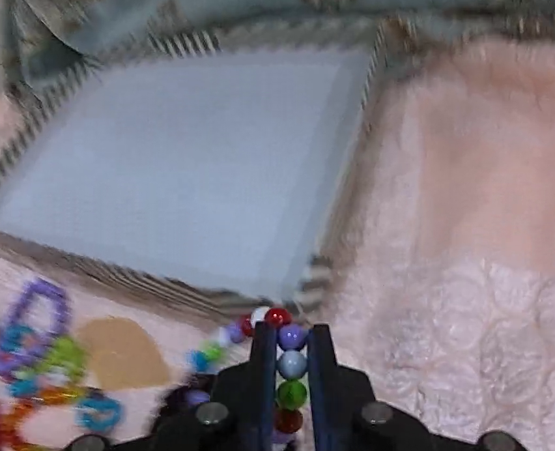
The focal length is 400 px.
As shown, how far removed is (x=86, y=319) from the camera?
0.715ft

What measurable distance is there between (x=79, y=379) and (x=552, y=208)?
0.280 m

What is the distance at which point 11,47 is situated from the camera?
42.3cm

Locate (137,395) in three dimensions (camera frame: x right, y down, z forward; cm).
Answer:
(-7.1, 8.5, 18.0)

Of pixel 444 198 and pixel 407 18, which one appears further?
pixel 407 18

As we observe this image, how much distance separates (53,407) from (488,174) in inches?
11.11

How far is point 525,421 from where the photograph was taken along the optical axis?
4.90 inches

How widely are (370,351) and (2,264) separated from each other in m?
0.285

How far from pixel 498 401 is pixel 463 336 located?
34 mm

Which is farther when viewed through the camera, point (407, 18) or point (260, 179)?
point (407, 18)

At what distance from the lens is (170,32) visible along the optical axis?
363 millimetres

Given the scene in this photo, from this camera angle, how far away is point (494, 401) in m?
0.135

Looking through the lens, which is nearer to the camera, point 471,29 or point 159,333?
point 159,333

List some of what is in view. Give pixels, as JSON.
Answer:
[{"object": "multicoloured bead bracelet", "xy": [292, 374]}]

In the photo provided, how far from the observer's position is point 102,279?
207 mm

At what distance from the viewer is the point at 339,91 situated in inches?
11.01

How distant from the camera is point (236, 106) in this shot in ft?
0.985

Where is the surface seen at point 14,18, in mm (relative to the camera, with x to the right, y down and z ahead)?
(-356, -280, 399)
